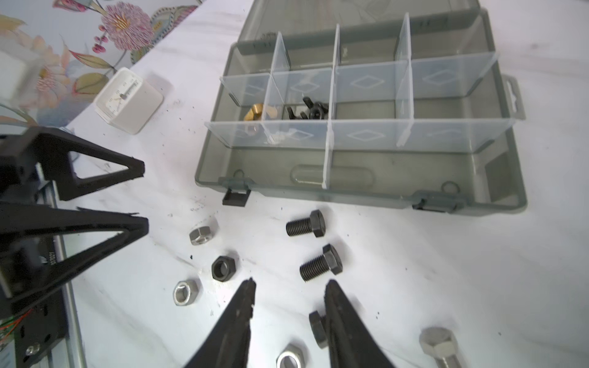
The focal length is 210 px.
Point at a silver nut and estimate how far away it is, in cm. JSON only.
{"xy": [185, 293], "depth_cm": 24.0}
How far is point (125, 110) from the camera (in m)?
0.332
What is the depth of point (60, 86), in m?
0.428
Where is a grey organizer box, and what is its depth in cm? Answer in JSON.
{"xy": [412, 141], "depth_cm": 20.9}
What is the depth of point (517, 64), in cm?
23.1
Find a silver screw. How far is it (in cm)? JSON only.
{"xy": [438, 344], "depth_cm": 15.8}
